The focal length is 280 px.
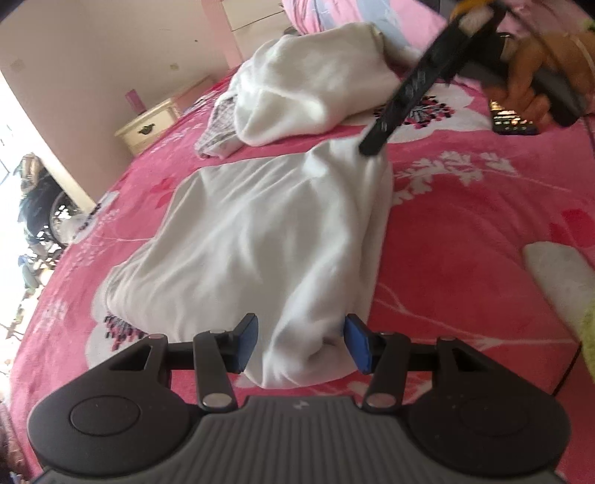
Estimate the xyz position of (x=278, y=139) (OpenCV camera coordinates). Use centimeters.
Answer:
(-3.8, -19.9, 45.2)

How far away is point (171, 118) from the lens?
1190mm

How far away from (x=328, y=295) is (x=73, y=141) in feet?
6.24

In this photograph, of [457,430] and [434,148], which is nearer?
[457,430]

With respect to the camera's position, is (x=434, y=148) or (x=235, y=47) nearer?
(x=434, y=148)

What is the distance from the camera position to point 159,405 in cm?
5.6

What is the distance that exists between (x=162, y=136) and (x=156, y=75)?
3.497ft

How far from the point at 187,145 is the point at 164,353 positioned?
68.9cm

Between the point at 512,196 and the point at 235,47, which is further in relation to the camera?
the point at 235,47

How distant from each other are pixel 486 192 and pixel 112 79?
2175 mm

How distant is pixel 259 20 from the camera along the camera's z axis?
95.8cm

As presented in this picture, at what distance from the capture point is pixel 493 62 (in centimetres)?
11.2

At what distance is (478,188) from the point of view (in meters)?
0.24

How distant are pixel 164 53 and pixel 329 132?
5.362 feet

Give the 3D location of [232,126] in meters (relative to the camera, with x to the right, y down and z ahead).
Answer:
(-0.141, -0.265, 0.523)

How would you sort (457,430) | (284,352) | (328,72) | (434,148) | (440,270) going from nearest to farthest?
(457,430), (284,352), (440,270), (434,148), (328,72)

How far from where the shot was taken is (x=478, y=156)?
0.899 feet

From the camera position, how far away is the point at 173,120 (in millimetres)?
1199

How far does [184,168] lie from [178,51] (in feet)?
4.44

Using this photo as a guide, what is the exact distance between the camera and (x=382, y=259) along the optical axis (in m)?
0.23

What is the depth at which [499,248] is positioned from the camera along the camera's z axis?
19.9 cm

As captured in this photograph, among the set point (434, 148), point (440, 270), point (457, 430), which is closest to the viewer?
point (457, 430)

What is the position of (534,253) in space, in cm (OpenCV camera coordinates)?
(20.8, -0.1, 18.3)
